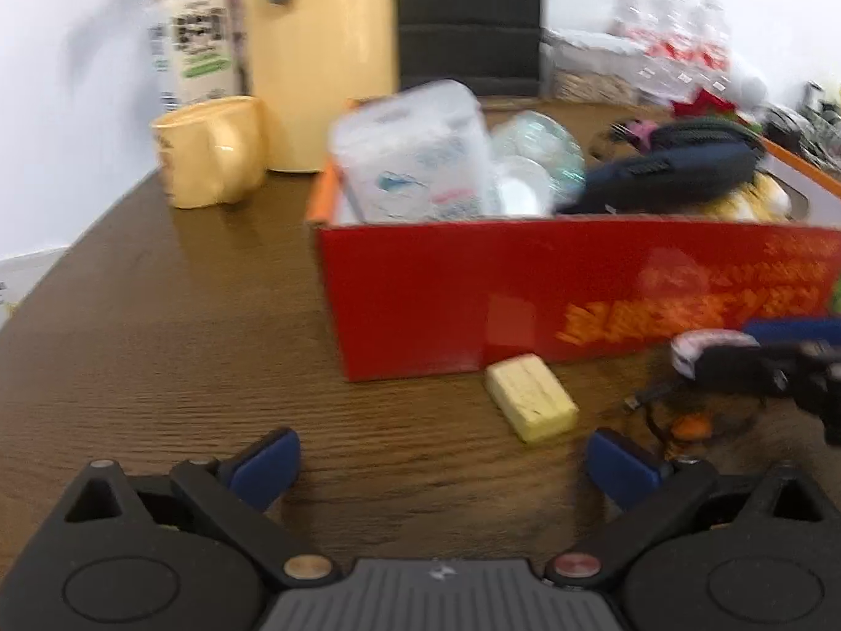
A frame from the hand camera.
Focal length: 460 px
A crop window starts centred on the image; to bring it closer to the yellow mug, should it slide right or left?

left

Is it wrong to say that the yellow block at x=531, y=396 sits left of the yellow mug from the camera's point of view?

yes

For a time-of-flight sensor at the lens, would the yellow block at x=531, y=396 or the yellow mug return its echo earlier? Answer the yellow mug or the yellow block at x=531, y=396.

the yellow block

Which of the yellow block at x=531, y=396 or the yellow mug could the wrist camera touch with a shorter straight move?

the yellow block

